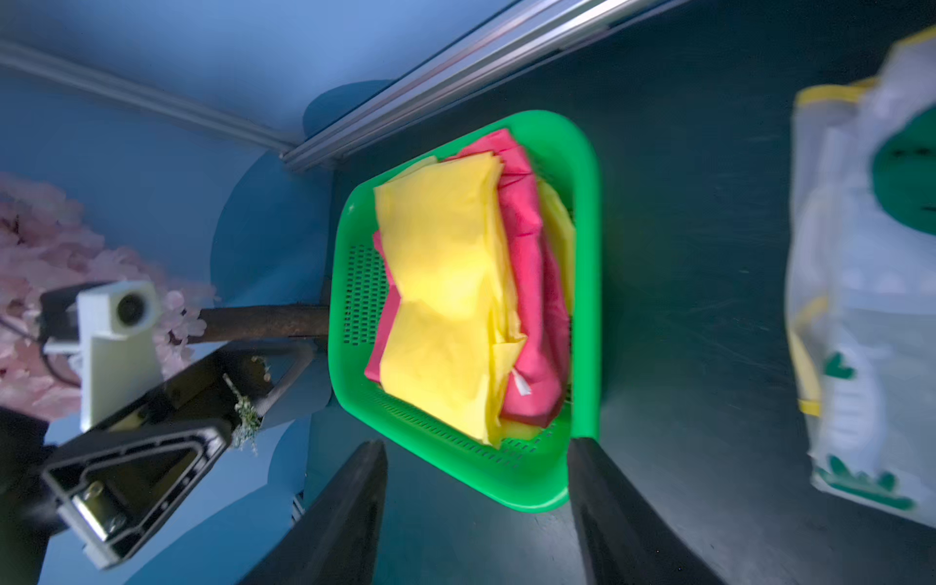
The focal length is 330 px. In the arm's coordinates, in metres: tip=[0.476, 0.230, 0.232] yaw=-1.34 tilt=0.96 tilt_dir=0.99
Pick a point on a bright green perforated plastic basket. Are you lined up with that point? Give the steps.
Bright green perforated plastic basket: pixel (518, 474)
Going straight down, the gripper lands at: (670, 396)
Gap right in the image ≈ -0.080 m
Gap up in the image ≈ -0.050 m
Image right, in the arm's axes = (cos(yaw), sin(yaw)) = (cos(-1.34), sin(-1.34)) = (0.229, -0.973)
Image up, in the arm's axes = (-sin(yaw), cos(yaw)) = (0.973, 0.229)
Move = gap right × image right + gap up × image up = -0.080 × (0.229, -0.973) + (-0.050) × (0.973, 0.229) = (-0.067, 0.066) m
New position = tip + move = (0.476, 0.230) + (-0.067, 0.066) = (0.409, 0.296) m
Distance to move = √((-0.067)² + 0.066²) = 0.094 m
Lined up (within 0.02 m)? 0.094 ≥ 0.02, so no
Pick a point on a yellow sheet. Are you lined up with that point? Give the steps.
Yellow sheet: pixel (456, 340)
Going straight down, the gripper lands at: (670, 396)
Gap right in the image ≈ -0.144 m
Gap up in the image ≈ 0.039 m
Image right, in the arm's axes = (cos(yaw), sin(yaw)) = (cos(-1.34), sin(-1.34)) = (0.229, -0.973)
Image up, in the arm's axes = (-sin(yaw), cos(yaw)) = (0.973, 0.229)
Move = gap right × image right + gap up × image up = -0.144 × (0.229, -0.973) + 0.039 × (0.973, 0.229) = (0.005, 0.149) m
New position = tip + move = (0.476, 0.230) + (0.005, 0.149) = (0.481, 0.379) m
Distance to move = √(0.005² + 0.149²) = 0.149 m
Lined up (within 0.02 m)? 0.149 ≥ 0.02, so no
